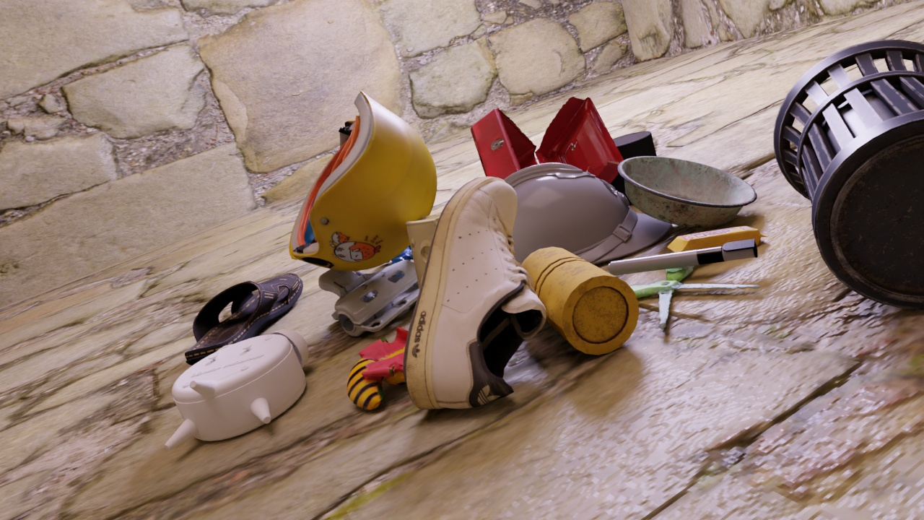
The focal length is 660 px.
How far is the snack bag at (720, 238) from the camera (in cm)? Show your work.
Edges: (670, 242), (761, 234)
Physical size across the line of sight ≈ 9.3 cm
Size in the image = √((761 − 670)² + (242 − 234)²) = 91 px
Distance from the camera = focal length × physical size / size in the image = 660 × 9.3 / 91 = 67.5 cm
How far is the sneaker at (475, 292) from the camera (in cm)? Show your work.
Edges: (502, 178), (446, 408)
Physical size across the line of sight ≈ 20.9 cm
Size in the image = √((502 − 446)² + (408 − 178)²) = 237 px
Distance from the camera = focal length × physical size / size in the image = 660 × 20.9 / 237 = 58.2 cm
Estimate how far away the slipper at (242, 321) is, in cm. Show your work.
Edges: (193, 334), (302, 284)
Physical size across the line of sight ≈ 17.5 cm
Size in the image = √((302 − 193)² + (334 − 284)²) = 120 px
Distance from the camera = focal length × physical size / size in the image = 660 × 17.5 / 120 = 96.2 cm
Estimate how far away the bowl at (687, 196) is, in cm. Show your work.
Edges: (617, 166), (754, 200)
Physical size across the line of sight ≈ 16.5 cm
Size in the image = √((754 − 617)² + (200 − 166)²) = 141 px
Distance from the camera = focal length × physical size / size in the image = 660 × 16.5 / 141 = 77.2 cm
